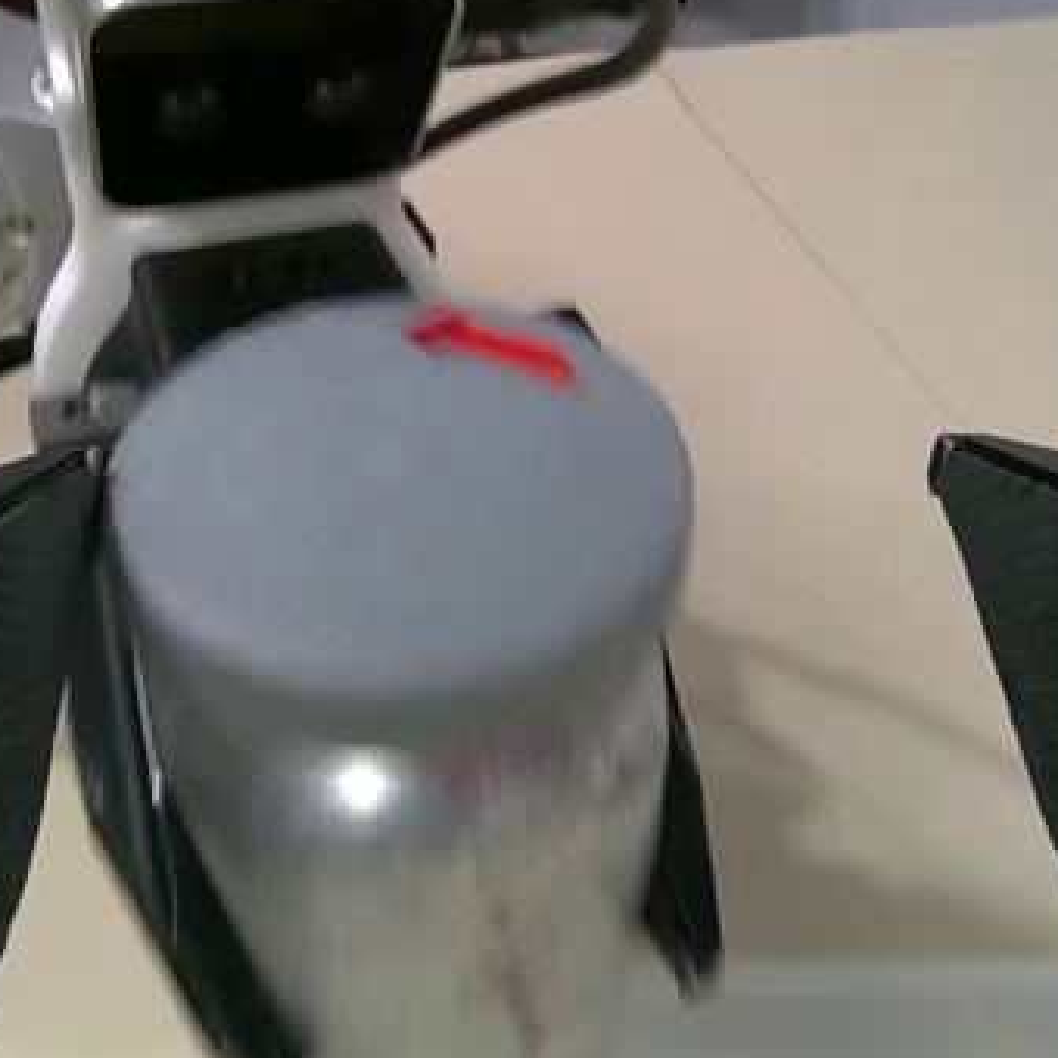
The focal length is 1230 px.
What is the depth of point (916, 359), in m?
0.430
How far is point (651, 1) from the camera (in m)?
0.164
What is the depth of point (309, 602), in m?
0.085
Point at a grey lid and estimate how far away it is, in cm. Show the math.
Location: (365, 518)
Edge pixels: (112, 500), (688, 512)
Span in the image = sqrt((688 - 112)^2 + (512 - 500)^2) = 576 px
Physical span ≈ 4.5 cm
Depth = focal length * physical span / span in the image = 1230 * 4.5 / 576 = 9.6 cm
